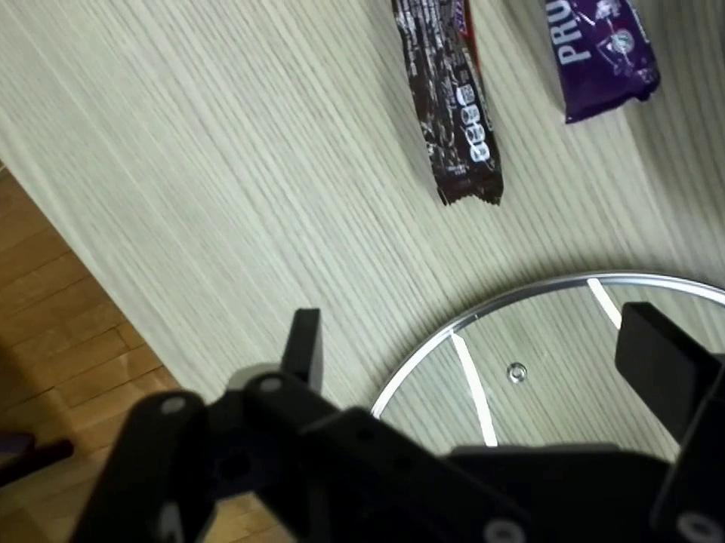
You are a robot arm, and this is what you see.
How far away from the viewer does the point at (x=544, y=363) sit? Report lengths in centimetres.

Maybe 31.2 centimetres.

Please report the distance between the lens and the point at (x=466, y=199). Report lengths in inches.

That's 11.0 inches.

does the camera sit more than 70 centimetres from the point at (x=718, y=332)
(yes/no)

No.

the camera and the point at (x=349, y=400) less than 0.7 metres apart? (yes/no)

Yes.

